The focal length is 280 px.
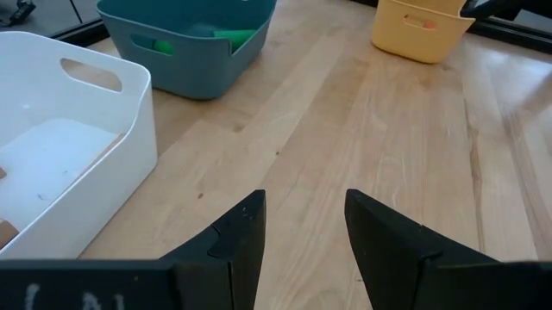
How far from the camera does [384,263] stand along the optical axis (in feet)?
0.24

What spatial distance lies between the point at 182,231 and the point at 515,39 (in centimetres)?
71.1

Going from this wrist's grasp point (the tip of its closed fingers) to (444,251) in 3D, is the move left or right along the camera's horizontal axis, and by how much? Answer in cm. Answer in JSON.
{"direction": "right", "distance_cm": 2.6}

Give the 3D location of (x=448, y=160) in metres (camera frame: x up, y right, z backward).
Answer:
(-0.003, 0.177, -0.290)

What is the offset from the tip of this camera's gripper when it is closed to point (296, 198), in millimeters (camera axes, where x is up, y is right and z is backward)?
(-15, 5, -125)

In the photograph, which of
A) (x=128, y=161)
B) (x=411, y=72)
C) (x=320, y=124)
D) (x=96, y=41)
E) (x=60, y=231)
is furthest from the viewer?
(x=411, y=72)

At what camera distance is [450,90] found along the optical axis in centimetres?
39.4

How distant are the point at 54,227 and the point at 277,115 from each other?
8.46 inches

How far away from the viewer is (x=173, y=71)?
280mm

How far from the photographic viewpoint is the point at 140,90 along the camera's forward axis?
0.21m

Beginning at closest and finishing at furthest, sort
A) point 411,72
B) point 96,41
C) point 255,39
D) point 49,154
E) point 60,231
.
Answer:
point 60,231
point 49,154
point 255,39
point 96,41
point 411,72

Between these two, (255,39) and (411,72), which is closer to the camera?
(255,39)

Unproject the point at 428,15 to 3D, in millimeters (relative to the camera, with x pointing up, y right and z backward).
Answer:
(203, 214, -394)

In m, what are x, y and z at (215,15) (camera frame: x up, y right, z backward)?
(0.211, -0.094, -0.414)

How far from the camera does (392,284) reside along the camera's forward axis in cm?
7.1

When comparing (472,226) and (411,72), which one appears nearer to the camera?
(472,226)

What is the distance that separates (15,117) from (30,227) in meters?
0.16

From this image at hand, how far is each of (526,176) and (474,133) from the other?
0.228 ft

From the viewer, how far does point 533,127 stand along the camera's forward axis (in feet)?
1.15

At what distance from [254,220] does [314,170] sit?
184mm

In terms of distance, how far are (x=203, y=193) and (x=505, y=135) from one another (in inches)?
14.07

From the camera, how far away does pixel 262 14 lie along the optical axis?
0.39m

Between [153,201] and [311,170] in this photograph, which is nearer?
[153,201]

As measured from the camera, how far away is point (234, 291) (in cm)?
6.1

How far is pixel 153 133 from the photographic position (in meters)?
0.22

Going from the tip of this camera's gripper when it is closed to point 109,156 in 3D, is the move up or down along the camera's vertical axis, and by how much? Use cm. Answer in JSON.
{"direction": "up", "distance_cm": 2.0}

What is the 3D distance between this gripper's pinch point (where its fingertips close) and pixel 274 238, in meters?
0.11
